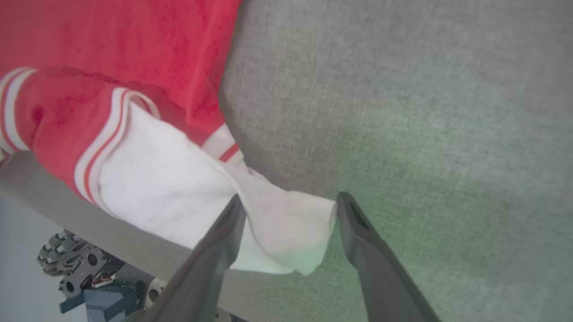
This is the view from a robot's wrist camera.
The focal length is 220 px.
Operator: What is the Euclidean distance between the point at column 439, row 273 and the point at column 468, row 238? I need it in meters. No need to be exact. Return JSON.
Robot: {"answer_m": 0.02}
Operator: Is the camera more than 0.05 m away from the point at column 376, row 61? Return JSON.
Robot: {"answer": true}
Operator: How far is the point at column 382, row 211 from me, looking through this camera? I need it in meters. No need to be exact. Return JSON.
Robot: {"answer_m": 0.10}
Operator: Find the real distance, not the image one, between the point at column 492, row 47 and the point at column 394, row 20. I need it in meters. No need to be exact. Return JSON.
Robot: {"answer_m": 0.04}
